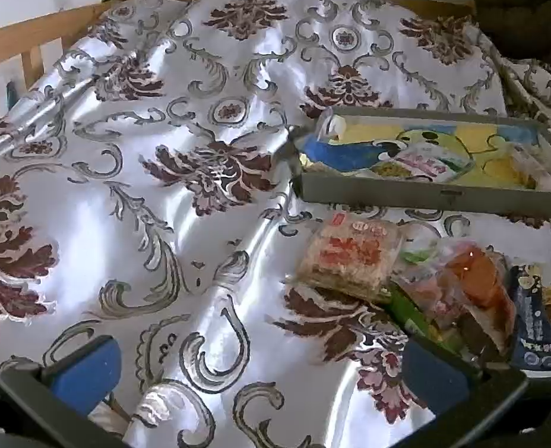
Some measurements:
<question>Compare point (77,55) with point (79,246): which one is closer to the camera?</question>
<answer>Point (79,246)</answer>
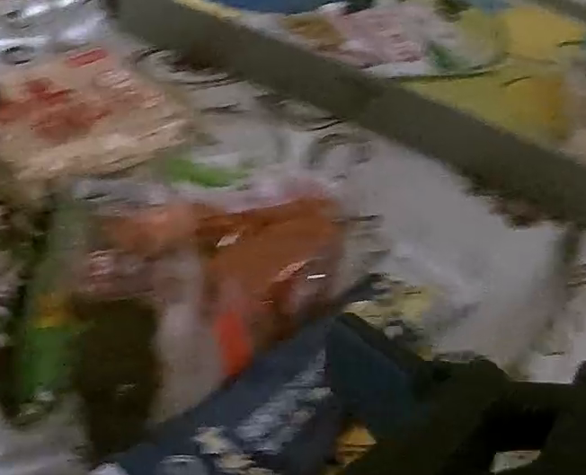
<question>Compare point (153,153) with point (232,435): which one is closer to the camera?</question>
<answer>Point (232,435)</answer>
